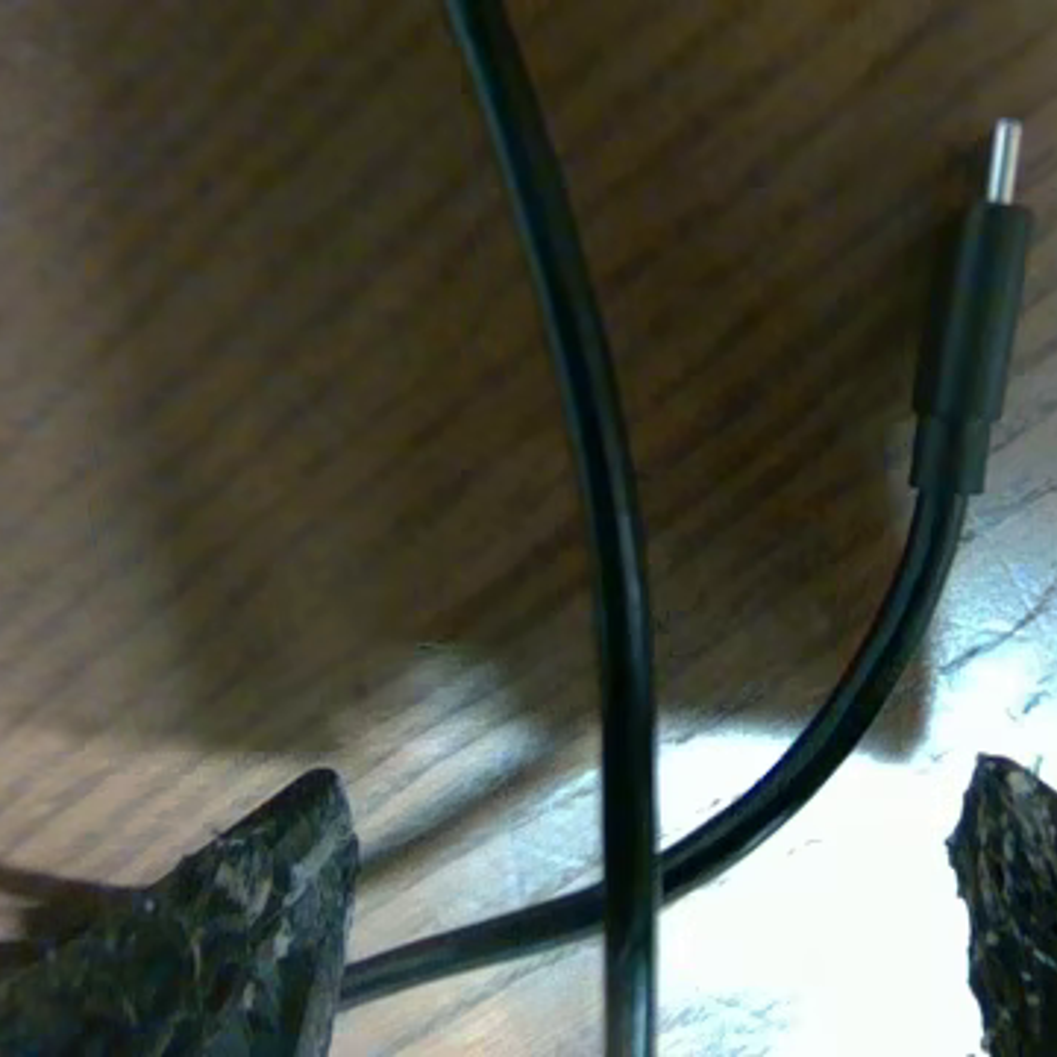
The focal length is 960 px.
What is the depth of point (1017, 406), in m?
0.095
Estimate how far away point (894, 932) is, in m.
0.114
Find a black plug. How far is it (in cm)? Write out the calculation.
Position in the image: (979, 292)
Edge pixels: (943, 489), (1006, 122)
Apparent size = sqrt((1006 - 943)**2 + (489 - 122)**2) = 372 px
True size ~ 3.4 cm
Distance = focal length * true size / apparent size = 960 * 3.4 / 372 = 8.8 cm
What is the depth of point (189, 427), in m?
0.097
